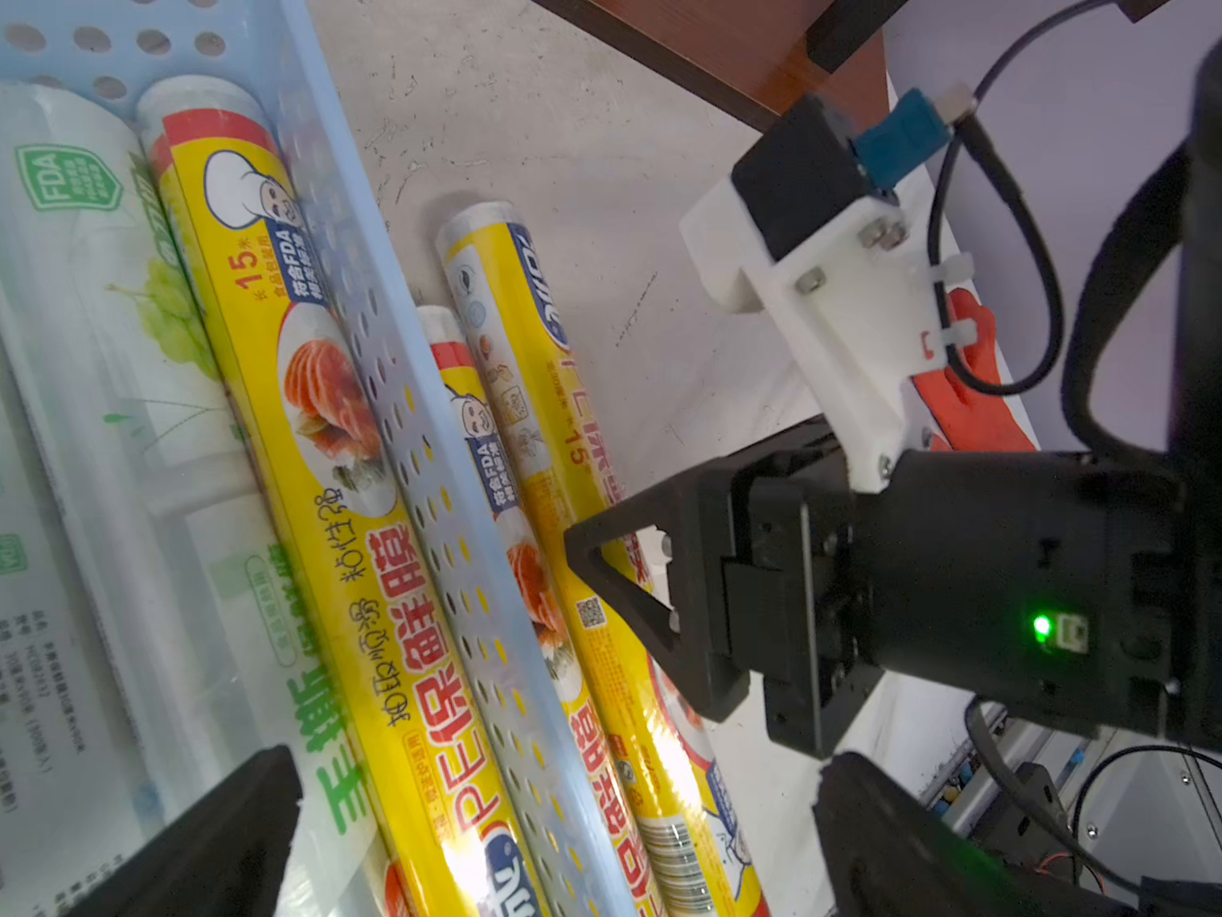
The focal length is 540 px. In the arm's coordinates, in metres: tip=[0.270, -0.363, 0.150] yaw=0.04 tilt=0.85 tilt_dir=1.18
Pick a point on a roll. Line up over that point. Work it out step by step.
Roll: pixel (2, 786)
Where the gripper would land: (449, 722)
Gap right in the picture: about -0.102 m
Gap up in the picture: about -0.007 m
Picture right, in the arm's axes = (cos(yaw), sin(yaw)) = (cos(0.04), sin(0.04)) = (0.999, 0.040)
Picture up, in the arm's axes = (-sin(yaw), cos(yaw)) = (-0.040, 0.999)
Move = gap right * picture right + gap up * picture up = -0.102 * (0.999, 0.040) + (-0.007) * (-0.040, 0.999) = (-0.102, -0.011) m
New position = tip + move = (0.270, -0.363) + (-0.102, -0.011) = (0.168, -0.374) m
Length of the move = sqrt((-0.102)^2 + (-0.011)^2) = 0.103 m
Lined up already (within 0.02 m)? 0.103 >= 0.02, so no
